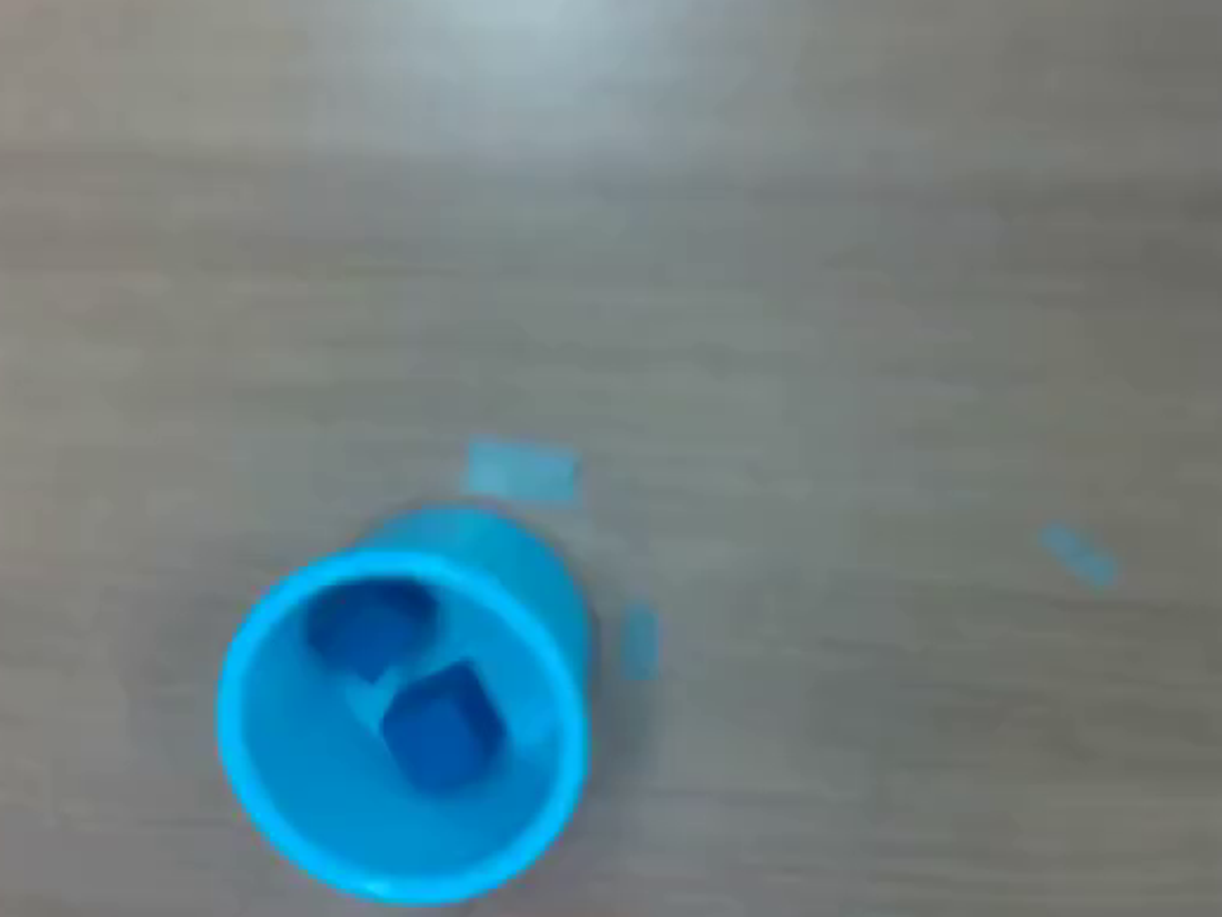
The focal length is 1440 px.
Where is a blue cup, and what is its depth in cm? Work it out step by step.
Location: (500, 607)
Edge pixels: (219, 704), (586, 704)
Apparent size = 586 − 219 = 367 px
True size ≈ 9.9 cm
Distance = focal length × true size / apparent size = 1440 × 9.9 / 367 = 38.8 cm
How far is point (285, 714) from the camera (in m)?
0.416
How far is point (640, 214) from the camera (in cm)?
40.4
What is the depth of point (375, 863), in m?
0.403
